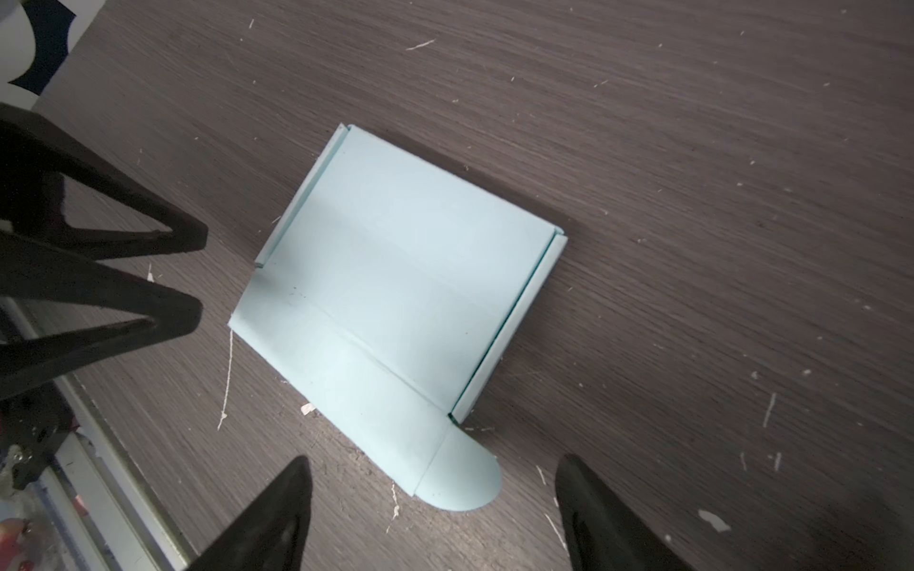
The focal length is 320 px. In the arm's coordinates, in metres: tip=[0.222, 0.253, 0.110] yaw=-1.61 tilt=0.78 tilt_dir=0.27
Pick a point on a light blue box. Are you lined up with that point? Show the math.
Light blue box: at (404, 266)
Going straight down, the gripper lands at: (468, 438)
Error right in the picture ≈ -0.032 m
Error up in the picture ≈ 0.080 m
Picture right, in the arm's axes = (cos(yaw), sin(yaw)) = (cos(-1.61), sin(-1.61)) = (-0.039, -0.999)
Picture up, in the arm's axes = (-sin(yaw), cos(yaw)) = (0.999, -0.039)
Move = error right × picture right + error up × picture up = -0.032 × (-0.039, -0.999) + 0.080 × (0.999, -0.039) = (0.081, 0.029) m
Goal = tip + move = (0.222, 0.253) + (0.081, 0.029) = (0.303, 0.282) m
Length of the move = √(0.081² + 0.029²) = 0.086 m
Lined up (within 0.02 m)? 0.086 ≥ 0.02, so no
